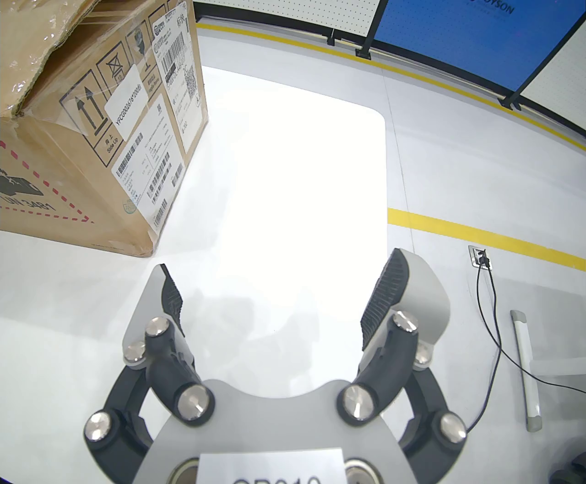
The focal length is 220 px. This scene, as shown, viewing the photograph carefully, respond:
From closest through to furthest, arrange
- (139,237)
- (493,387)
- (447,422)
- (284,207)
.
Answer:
(447,422) < (139,237) < (284,207) < (493,387)

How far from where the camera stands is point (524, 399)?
0.80 meters

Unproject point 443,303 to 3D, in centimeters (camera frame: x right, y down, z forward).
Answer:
(5.1, 2.1, 7.5)

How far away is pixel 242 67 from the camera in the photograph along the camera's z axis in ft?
4.73

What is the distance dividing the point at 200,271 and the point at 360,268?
0.18 metres

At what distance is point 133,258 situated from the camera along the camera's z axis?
0.732 ft

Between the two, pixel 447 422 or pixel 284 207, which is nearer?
pixel 447 422

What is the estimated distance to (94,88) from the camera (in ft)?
0.40

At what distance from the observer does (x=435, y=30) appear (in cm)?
161.8

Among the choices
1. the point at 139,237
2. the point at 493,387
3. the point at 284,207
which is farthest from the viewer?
the point at 493,387

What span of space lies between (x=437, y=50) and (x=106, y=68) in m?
2.60

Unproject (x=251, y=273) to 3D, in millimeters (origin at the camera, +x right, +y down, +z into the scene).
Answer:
(-45, 35, 236)

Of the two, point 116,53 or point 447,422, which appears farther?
point 116,53

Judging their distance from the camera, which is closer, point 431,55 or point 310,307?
point 310,307

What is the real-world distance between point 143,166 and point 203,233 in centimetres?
8.9

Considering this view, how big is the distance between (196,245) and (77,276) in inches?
4.66

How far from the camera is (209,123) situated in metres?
0.32

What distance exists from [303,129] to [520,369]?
1257 millimetres

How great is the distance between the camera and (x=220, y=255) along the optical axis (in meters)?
0.24

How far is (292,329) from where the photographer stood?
8.64 inches

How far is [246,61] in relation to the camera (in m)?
1.49

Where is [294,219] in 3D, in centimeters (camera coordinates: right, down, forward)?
(0.1, -2.6, 27.4)

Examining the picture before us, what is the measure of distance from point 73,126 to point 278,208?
0.642ft
